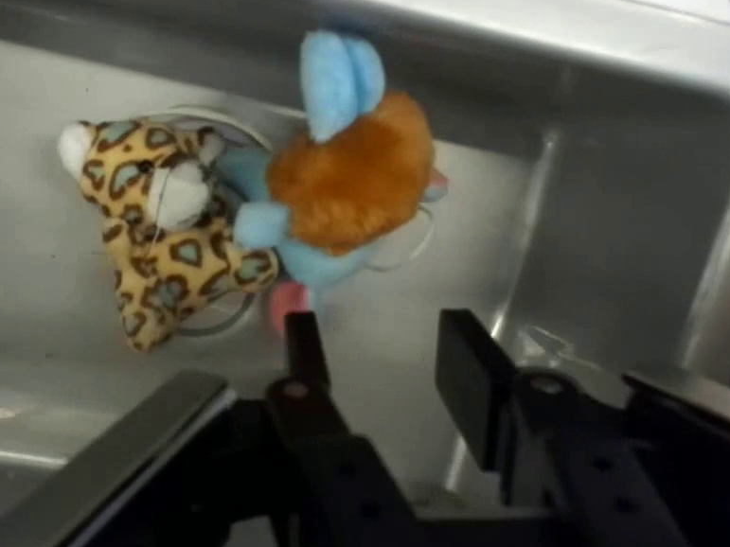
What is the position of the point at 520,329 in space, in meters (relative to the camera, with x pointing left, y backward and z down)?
(-0.048, -0.228, 0.018)

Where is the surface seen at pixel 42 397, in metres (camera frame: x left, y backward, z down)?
(0.099, -0.203, 0.038)

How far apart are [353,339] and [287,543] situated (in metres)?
0.105

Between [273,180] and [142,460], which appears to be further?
[273,180]

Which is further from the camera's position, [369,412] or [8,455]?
[8,455]

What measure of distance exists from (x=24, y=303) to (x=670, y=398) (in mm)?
168

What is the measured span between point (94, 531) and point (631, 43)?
14.1 cm

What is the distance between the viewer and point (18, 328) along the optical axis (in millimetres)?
197

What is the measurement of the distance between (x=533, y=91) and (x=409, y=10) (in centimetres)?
5.5

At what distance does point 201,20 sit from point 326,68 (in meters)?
0.044

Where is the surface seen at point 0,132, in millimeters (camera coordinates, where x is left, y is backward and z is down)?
(102, -183, -39)

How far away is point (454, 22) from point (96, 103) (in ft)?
0.333

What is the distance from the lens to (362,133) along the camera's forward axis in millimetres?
157

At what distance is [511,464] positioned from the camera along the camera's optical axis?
0.331 feet

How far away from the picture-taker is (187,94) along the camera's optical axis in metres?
0.191

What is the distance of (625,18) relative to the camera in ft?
0.507

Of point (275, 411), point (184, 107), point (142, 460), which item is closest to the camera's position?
point (142, 460)

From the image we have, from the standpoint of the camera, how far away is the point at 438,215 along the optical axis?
0.219 m

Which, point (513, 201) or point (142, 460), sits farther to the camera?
point (513, 201)

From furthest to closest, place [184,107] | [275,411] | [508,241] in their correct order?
[508,241]
[184,107]
[275,411]

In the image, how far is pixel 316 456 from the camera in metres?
0.101

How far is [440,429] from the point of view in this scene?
0.123 metres

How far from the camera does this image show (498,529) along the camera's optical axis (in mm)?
96
